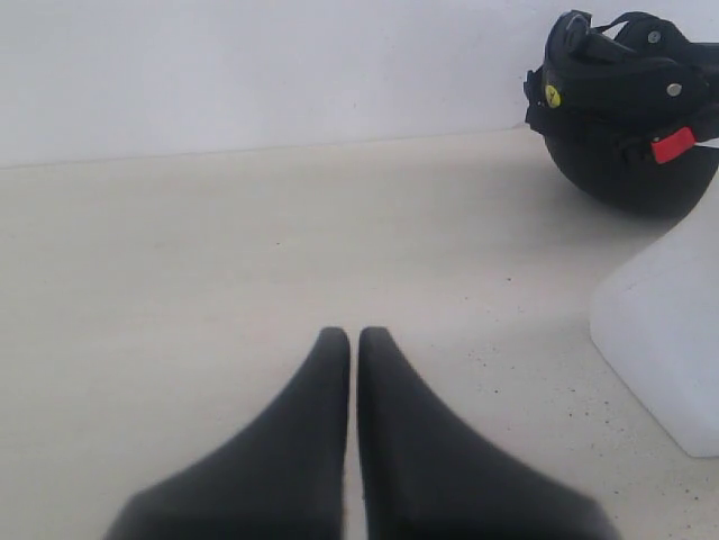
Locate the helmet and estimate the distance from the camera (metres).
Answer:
(628,113), 0.408 metres

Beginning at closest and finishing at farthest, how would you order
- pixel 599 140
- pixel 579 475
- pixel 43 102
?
pixel 579 475 < pixel 599 140 < pixel 43 102

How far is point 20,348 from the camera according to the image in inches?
15.72

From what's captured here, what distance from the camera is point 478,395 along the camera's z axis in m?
0.351

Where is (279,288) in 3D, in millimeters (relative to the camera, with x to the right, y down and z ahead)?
(-64, 35, 448)

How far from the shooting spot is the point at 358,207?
0.561 metres

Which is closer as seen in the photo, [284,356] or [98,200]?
[284,356]

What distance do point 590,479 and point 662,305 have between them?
0.108 m

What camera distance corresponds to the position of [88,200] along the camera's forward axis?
0.583m

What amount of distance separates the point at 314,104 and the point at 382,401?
24.07 inches

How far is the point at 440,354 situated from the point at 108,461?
21.5 centimetres

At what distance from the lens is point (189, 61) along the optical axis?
0.608 metres

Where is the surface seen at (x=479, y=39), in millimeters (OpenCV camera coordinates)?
(144, -242, 658)

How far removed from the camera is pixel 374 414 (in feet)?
0.274

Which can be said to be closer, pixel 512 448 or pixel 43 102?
pixel 512 448

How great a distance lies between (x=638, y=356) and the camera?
342mm

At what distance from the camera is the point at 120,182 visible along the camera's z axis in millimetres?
618

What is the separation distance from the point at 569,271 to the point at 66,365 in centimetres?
38.8
